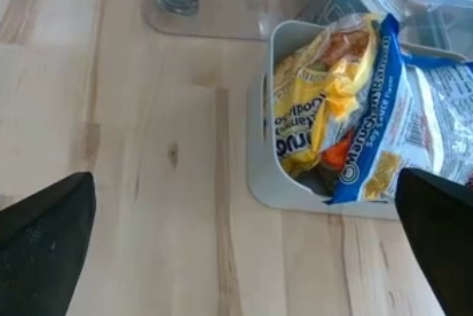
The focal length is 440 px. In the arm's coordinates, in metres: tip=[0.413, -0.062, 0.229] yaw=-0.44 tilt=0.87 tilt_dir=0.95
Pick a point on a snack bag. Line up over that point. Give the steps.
Snack bag: pixel (378, 115)
Going straight down, the gripper lands at: (161, 297)
Offset right in the picture ≈ 0.128 m
Offset up in the picture ≈ 0.106 m
Picture right, in the arm's axes = (cos(yaw), sin(yaw)) = (cos(-0.44), sin(-0.44)) = (0.905, -0.426)
Picture up, in the arm's axes = (-sin(yaw), cos(yaw)) = (0.426, 0.905)
Move = offset right × picture right + offset up × picture up = 0.128 × (0.905, -0.426) + 0.106 × (0.426, 0.905) = (0.161, 0.041) m
Goal = tip + move = (0.413, -0.062) + (0.161, 0.041) = (0.574, -0.021) m
Length of the move = √(0.161² + 0.041²) = 0.166 m
Lined up to begin with (within 0.02 m)? 0.166 ≥ 0.02, so no
